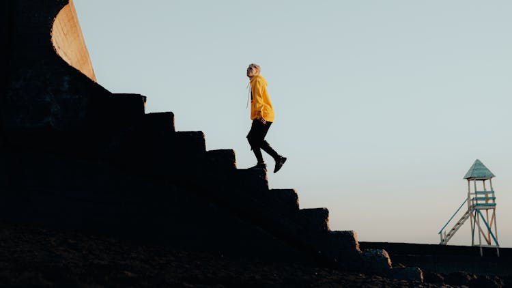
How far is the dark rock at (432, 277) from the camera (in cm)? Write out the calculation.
Edge pixels: (423, 276), (444, 279)
Real span: about 36.9 cm
Span in pixels = sqrt((444 - 423)^2 + (279 - 276)^2) = 21 px
Focal length: about 570 px
Depth = focal length * real span / span in pixels = 570 * 36.9 / 21 = 1001.6 cm
